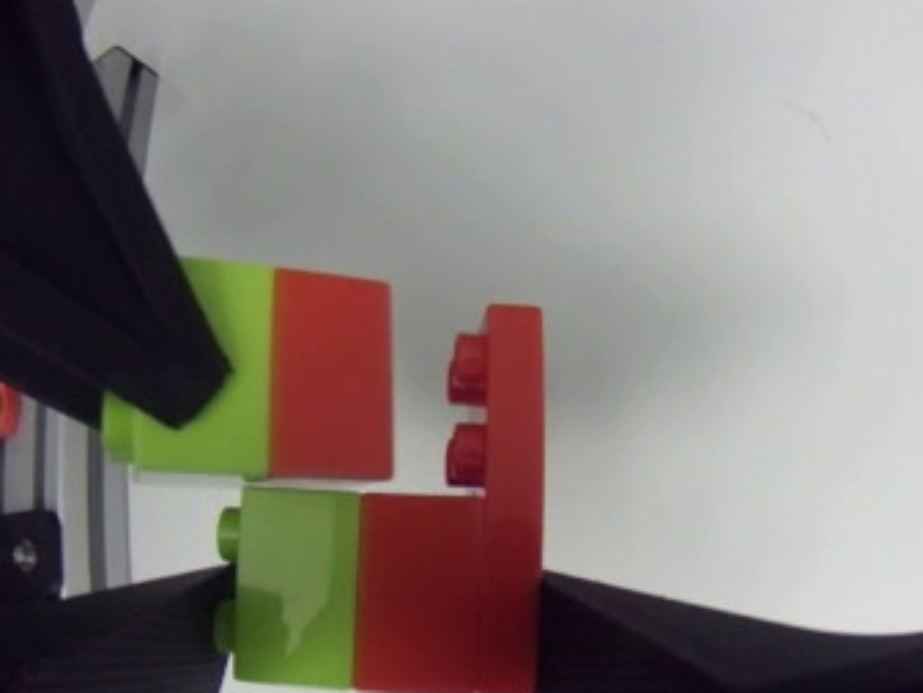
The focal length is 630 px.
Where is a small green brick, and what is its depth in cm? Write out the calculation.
Location: (286, 631)
Opposite edges: (236, 584), (354, 590)
Size in the image = √((354 - 236)² + (590 - 584)²) = 118 px
Physical size ≈ 2.2 cm
Distance from the camera = focal length × physical size / size in the image = 630 × 2.2 / 118 = 11.7 cm
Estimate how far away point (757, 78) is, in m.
0.17
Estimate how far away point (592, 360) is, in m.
0.19
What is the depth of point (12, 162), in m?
0.07
